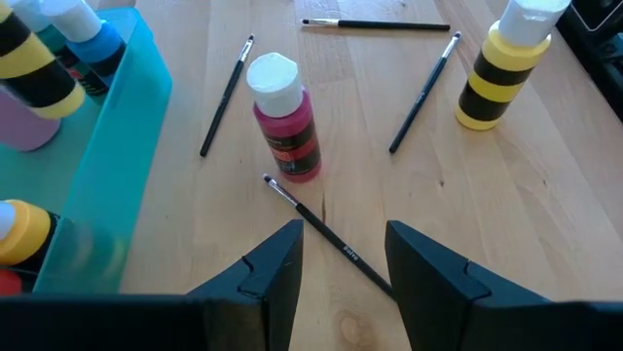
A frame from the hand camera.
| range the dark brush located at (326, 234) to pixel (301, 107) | 9.0 cm |
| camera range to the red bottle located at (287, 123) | 17.7 cm |
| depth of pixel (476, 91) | 21.5 cm |
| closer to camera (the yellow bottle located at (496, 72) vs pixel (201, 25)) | the yellow bottle located at (496, 72) |
